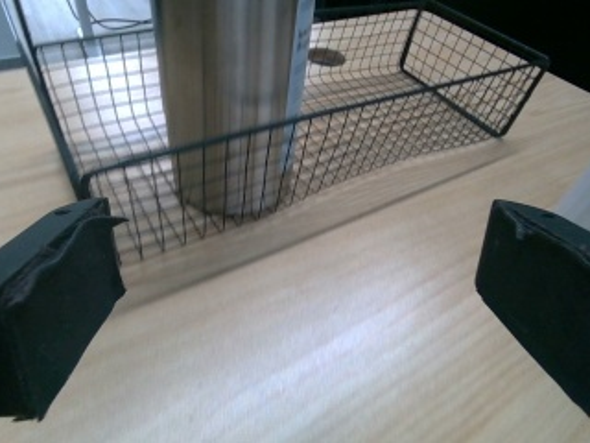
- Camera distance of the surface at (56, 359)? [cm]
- 6.9 cm
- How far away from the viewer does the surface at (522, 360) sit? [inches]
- 9.1 in
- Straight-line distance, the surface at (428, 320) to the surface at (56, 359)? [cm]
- 21.2 cm
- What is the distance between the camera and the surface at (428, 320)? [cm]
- 24.0 cm
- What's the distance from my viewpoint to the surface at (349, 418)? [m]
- 0.196 m
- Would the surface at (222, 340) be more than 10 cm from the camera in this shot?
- yes
